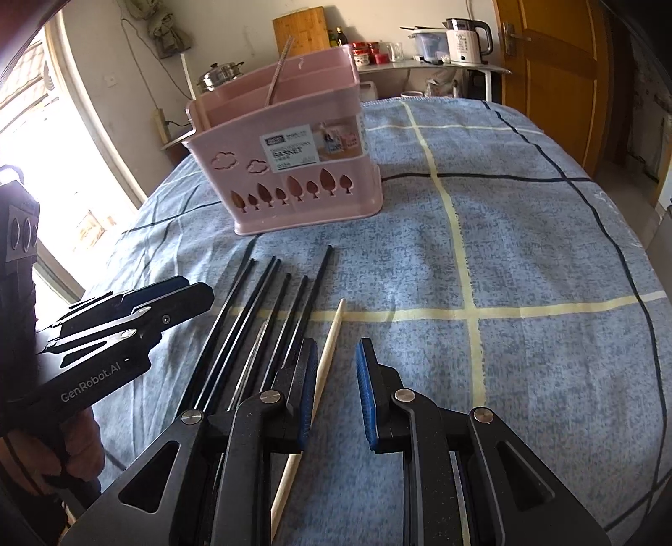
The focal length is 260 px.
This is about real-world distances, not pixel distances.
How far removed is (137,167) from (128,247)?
3.858 ft

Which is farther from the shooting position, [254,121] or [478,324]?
[254,121]

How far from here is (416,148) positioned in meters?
0.27

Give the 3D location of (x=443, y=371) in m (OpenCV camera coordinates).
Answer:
(0.057, 0.046, 0.121)

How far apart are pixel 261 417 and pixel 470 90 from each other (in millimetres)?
1658

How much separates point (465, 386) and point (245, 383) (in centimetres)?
12.5

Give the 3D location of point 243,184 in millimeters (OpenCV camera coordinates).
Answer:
(-77, -84, 201)

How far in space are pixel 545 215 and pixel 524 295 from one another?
3.70 inches

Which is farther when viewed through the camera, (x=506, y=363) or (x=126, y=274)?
(x=126, y=274)

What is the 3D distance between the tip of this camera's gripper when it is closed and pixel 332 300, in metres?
0.05

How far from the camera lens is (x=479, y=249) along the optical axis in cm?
15.9

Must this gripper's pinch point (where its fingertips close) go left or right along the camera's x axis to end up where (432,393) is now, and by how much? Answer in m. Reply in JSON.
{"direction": "right", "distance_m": 0.049}

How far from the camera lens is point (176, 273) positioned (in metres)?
0.23

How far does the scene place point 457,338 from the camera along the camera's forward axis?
12.9 centimetres

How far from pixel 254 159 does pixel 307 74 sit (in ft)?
0.28

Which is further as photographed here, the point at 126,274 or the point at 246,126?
the point at 126,274

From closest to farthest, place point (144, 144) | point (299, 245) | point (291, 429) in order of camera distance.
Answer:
1. point (291, 429)
2. point (299, 245)
3. point (144, 144)

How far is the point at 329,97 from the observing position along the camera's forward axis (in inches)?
5.39

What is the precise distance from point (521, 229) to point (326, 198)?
0.533 ft

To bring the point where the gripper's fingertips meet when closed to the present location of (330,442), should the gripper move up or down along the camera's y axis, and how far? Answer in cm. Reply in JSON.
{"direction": "down", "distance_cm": 4.5}

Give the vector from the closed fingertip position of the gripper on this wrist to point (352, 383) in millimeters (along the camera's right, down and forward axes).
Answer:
(8, 18, 2)

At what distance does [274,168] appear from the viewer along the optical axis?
0.19m

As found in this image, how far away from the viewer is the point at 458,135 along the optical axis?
0.28 meters

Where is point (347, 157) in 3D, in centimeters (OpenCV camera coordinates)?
(1.0, -9.2, 17.6)

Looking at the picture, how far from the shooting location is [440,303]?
0.475ft

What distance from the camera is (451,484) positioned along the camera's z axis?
0.135ft

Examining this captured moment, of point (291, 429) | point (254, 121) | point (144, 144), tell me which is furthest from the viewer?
point (144, 144)
